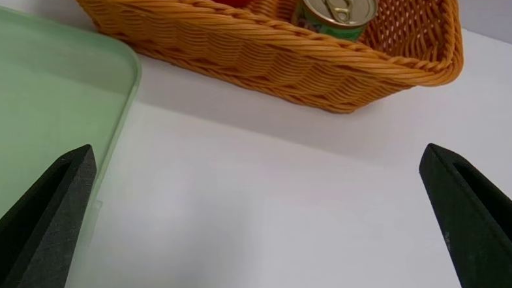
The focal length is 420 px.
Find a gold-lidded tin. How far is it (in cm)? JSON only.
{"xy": [336, 8], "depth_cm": 34.3}
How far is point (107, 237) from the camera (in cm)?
26.5
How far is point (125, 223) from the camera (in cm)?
27.2
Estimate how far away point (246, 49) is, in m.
0.291
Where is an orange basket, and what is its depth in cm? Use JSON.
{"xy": [244, 61], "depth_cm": 31.1}
